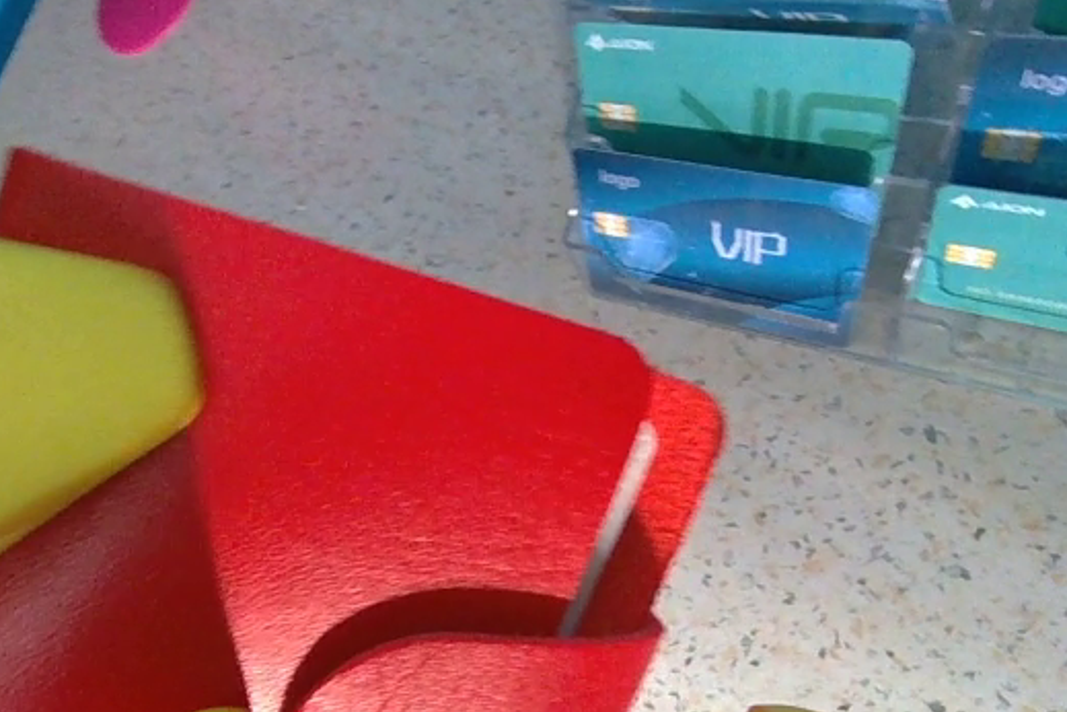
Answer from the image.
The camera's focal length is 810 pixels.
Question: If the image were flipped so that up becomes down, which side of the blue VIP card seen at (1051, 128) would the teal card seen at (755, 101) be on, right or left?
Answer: left

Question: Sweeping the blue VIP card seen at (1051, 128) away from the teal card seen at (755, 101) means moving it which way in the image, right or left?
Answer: right

